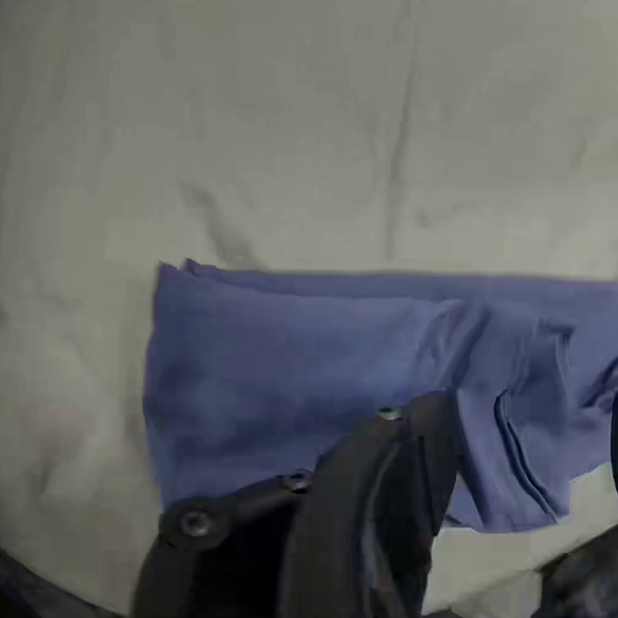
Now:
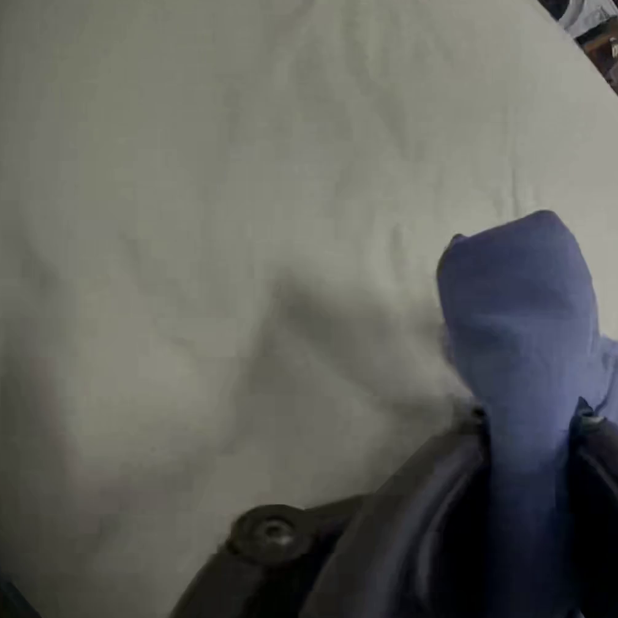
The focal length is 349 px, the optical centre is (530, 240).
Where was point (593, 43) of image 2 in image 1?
out of view
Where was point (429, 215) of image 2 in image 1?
[271, 170]
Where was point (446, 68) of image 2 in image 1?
[323, 2]
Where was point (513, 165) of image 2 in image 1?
[418, 78]
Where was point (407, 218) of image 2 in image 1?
[242, 183]
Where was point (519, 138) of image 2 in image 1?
[436, 44]
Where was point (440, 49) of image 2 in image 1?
out of view
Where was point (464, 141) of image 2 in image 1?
[335, 72]
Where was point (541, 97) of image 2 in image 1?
out of view
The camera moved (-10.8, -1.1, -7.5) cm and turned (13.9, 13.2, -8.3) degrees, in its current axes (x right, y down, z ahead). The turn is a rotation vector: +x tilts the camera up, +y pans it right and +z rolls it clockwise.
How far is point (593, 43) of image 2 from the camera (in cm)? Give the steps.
Same point in image 1: out of view, so can't triangulate
Depth: about 151.2 cm
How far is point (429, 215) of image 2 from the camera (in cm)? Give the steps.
Same point in image 1: (271, 170)
Lens distortion: too large to triangulate
Depth: about 20.0 cm
